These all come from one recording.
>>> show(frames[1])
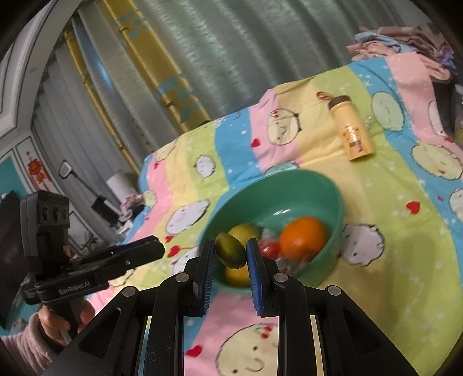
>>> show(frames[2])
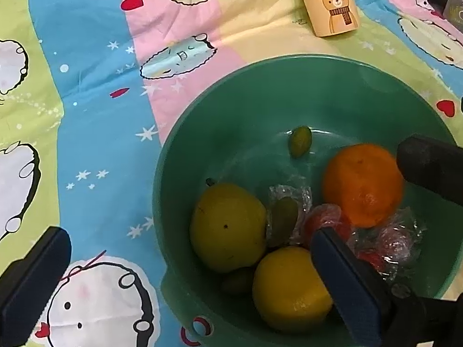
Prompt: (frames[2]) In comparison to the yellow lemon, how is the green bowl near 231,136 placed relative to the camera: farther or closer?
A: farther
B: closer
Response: A: farther

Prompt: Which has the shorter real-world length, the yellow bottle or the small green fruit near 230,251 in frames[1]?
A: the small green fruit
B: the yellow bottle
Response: A: the small green fruit

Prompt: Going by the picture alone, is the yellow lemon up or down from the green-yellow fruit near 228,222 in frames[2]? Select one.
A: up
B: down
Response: B: down

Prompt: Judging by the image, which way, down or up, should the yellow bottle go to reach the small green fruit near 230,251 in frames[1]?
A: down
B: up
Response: A: down

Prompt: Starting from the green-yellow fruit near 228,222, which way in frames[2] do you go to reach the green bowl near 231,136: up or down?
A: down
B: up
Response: B: up

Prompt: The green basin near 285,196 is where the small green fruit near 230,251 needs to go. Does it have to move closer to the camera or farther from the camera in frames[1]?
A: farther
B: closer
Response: A: farther

